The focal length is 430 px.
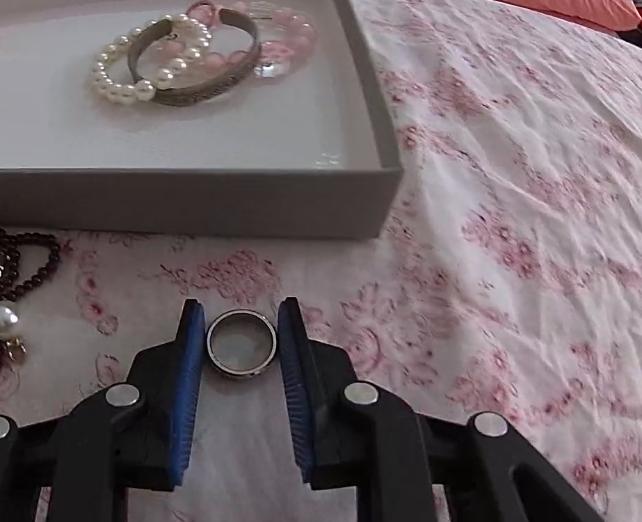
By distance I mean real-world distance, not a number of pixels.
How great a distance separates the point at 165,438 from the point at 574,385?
0.135 m

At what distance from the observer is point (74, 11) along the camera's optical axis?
219 millimetres

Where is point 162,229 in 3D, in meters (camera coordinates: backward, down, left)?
(-0.136, -0.010, 0.053)

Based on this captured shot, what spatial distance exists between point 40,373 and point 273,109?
14.4cm

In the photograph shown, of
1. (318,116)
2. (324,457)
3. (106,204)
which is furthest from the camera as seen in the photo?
(318,116)

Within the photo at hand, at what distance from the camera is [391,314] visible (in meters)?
0.139

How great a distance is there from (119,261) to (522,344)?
0.142 meters

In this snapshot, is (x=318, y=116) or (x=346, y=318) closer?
(x=346, y=318)

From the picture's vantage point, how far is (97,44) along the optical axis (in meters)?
0.199

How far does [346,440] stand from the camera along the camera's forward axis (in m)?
0.074

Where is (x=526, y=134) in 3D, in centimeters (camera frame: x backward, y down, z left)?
(-20.0, -6.1, -11.0)

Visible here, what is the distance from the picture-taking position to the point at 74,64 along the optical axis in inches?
7.39

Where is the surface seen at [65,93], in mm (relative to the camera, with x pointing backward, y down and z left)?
(-174, -82, 126)

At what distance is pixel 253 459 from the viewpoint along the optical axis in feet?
0.357

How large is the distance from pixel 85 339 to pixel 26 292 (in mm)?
30

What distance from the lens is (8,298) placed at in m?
0.117

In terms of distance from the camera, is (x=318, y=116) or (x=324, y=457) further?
(x=318, y=116)

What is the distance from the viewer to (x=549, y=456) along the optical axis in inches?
4.58

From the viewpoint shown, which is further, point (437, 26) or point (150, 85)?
point (437, 26)

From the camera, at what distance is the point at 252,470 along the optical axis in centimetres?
10.7

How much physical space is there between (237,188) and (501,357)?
102mm

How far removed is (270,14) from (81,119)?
0.129 meters

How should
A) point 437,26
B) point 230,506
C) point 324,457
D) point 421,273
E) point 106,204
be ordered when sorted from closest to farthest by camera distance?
point 324,457
point 230,506
point 106,204
point 421,273
point 437,26
